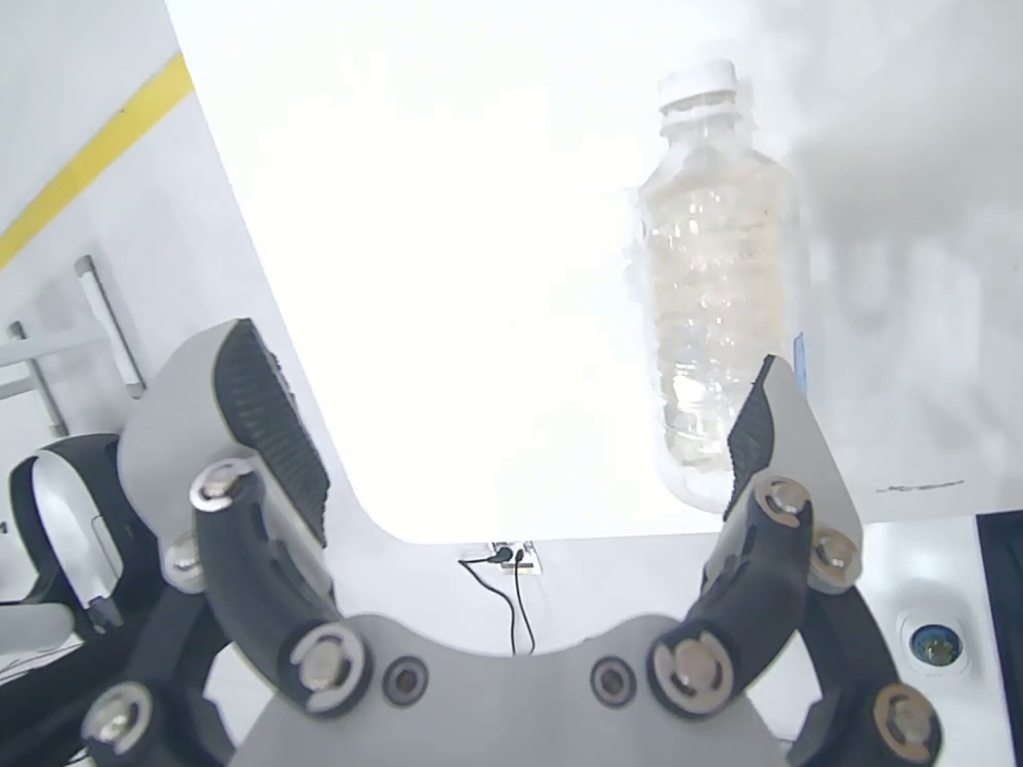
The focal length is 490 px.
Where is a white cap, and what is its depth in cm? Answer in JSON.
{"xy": [709, 78], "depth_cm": 17.9}
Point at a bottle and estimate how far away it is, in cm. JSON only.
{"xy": [722, 247], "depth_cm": 19.9}
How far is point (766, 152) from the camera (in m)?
0.217
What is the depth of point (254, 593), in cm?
6.9
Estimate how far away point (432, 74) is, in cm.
26.8
